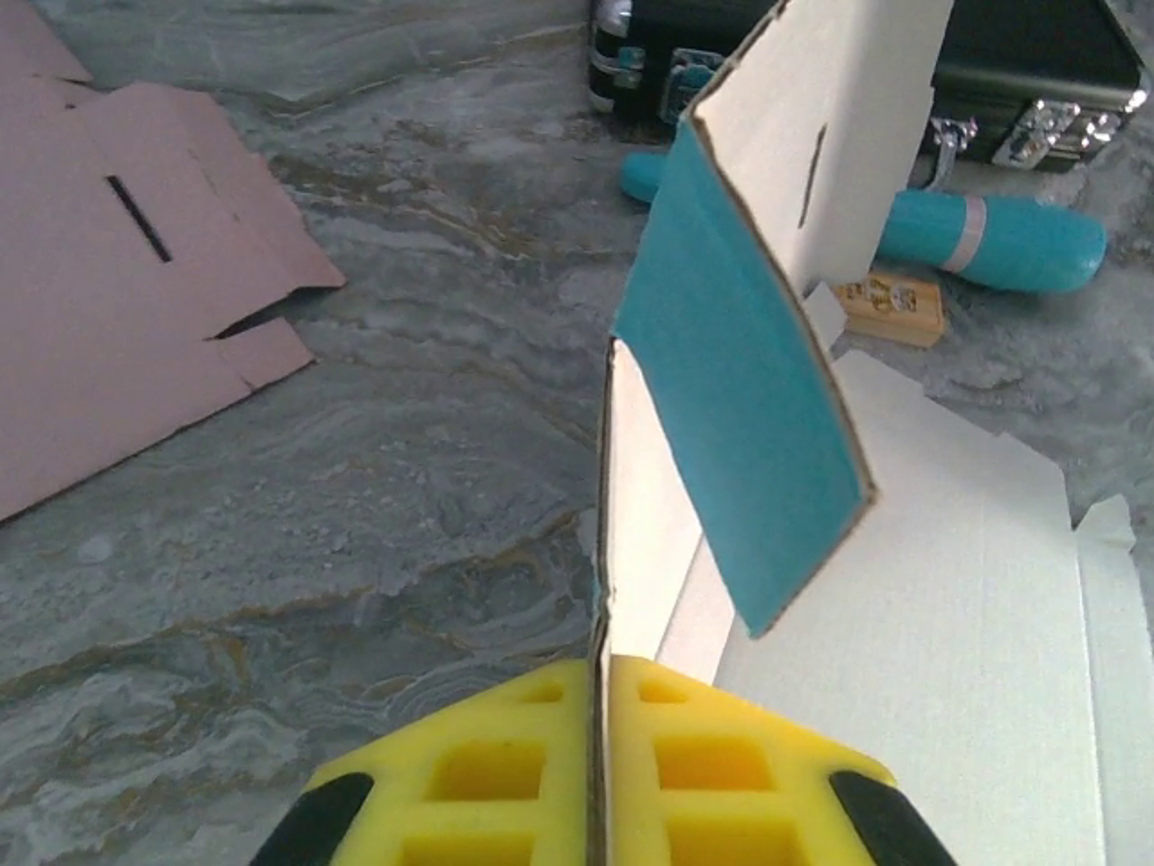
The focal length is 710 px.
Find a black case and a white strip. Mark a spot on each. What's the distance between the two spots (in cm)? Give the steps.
Black case: pixel (1039, 80), depth ≈ 36.6 cm
White strip: pixel (976, 206), depth ≈ 33.8 cm
Gap in the image plane ≈ 9.0 cm
Depth gap = 36.6 − 33.8 = 2.8 cm
Straight-line distance = √(gap in the image plane² + depth gap²) = √(9.0² + 2.8²) = 9.4 cm
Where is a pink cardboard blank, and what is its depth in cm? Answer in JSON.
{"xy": [141, 244], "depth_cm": 28.9}
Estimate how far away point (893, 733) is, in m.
0.24
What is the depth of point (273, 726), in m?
0.23
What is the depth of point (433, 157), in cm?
36.5
